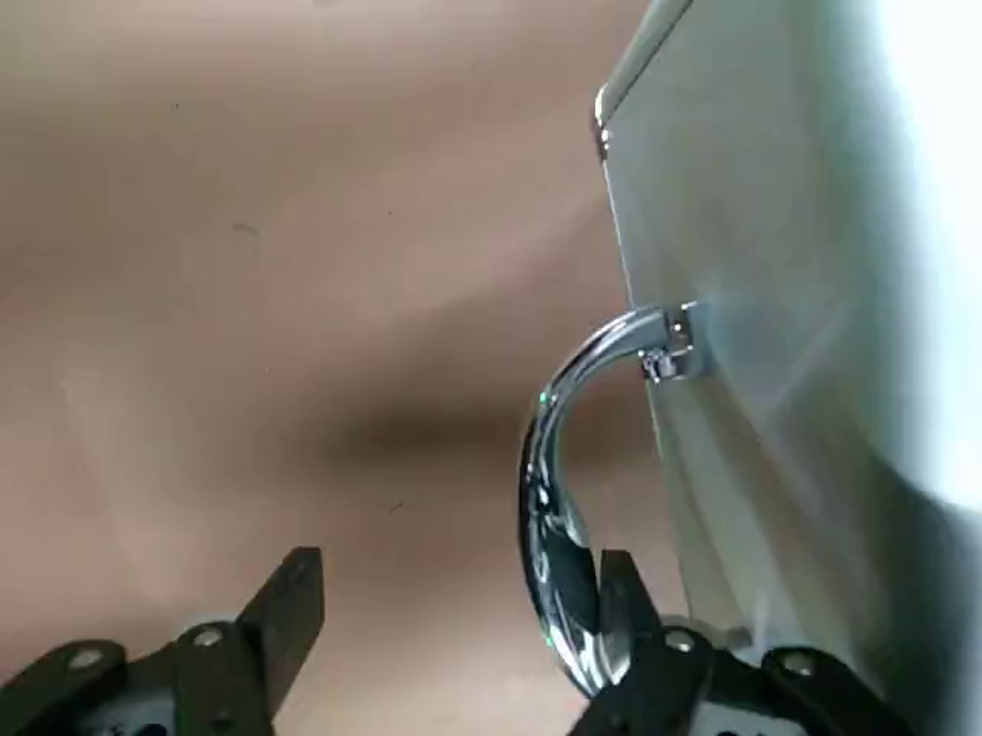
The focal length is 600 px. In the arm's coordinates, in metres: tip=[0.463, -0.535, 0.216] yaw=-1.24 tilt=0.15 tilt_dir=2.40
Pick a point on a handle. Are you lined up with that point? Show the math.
Handle: at (655, 336)
Where the gripper would land: (533, 389)
Error right in the image ≈ 0.052 m
Error up in the image ≈ 0.056 m
Image right, in the arm's axes = (cos(yaw), sin(yaw)) = (cos(-1.24), sin(-1.24)) = (0.325, -0.946)
Image up, in the arm's axes = (-sin(yaw), cos(yaw)) = (0.946, 0.325)
Move = error right × image right + error up × image up = 0.052 × (0.325, -0.946) + 0.056 × (0.946, 0.325) = (0.070, -0.031) m
Goal = tip + move = (0.463, -0.535) + (0.070, -0.031) = (0.533, -0.566) m
Length of the move = √(0.070² + (-0.031)²) = 0.077 m
Lined up (within 0.02 m)? 0.077 ≥ 0.02, so no
